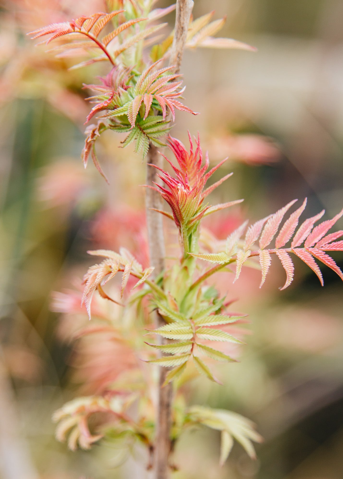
Before I do anything, I need to know how wide the young foliage at column 189, row 188 is.
About 40 millimeters
How wide is the orange-tinged leaf at column 289, row 226, for grasping purposes?
About 6 millimeters
Work out how far the green leaflet at column 226, row 426 is from the camera's viewpoint.
About 276 millimeters
Can you estimate how long the orange-tinged leaf at column 289, row 226 is?
About 28 millimeters
